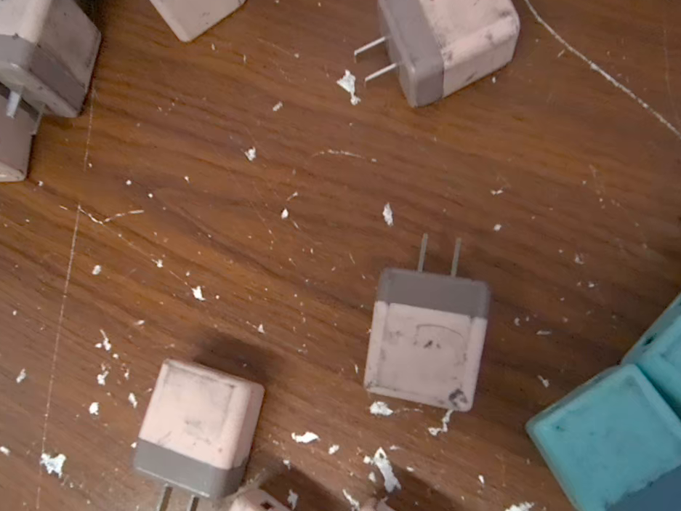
Q: What distance separates the surface at (373,485) from the camera (cm)? Return JSON.
A: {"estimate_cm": 19}
Q: What's the range from the camera to the surface at (655,145) (cm)? Return JSON.
A: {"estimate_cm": 21}
Q: Checking: how far is the surface at (339,347) from my camera right now (cm)? Return JSON.
A: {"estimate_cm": 21}
Q: Measure the straight-line distance from the surface at (577,233) to the surface at (373,485). I need it in cm. Return JSON.
A: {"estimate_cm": 13}
Q: Measure the straight-line distance from the surface at (339,347) to the surface at (655,145). I need it in cm. Return JSON.
A: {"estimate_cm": 15}
Q: Could you figure out which of the surface at (503,492) and the surface at (74,440) is farther away? Return JSON.
A: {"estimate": "surface at (74,440)"}
